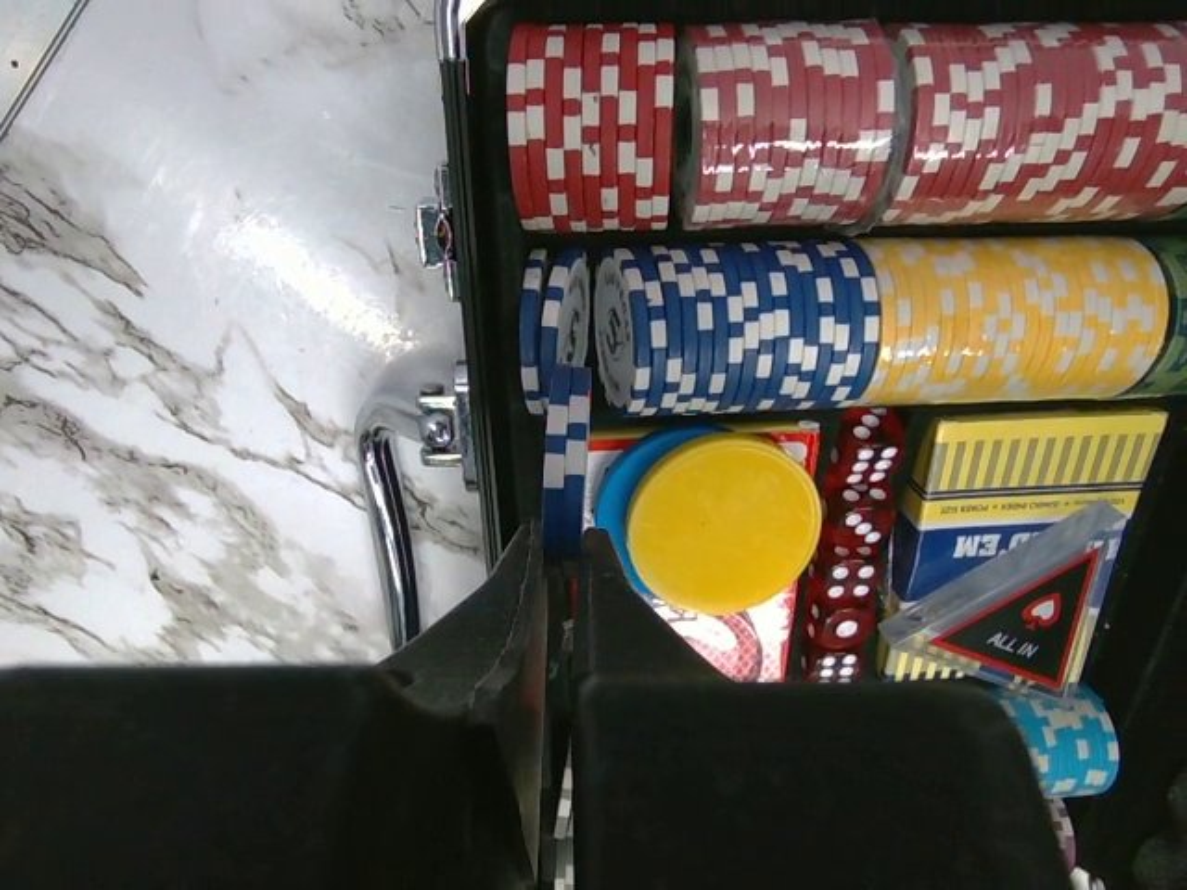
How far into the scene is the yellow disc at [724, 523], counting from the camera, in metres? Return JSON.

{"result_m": 0.18}

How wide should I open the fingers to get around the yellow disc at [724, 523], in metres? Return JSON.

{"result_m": 0.05}

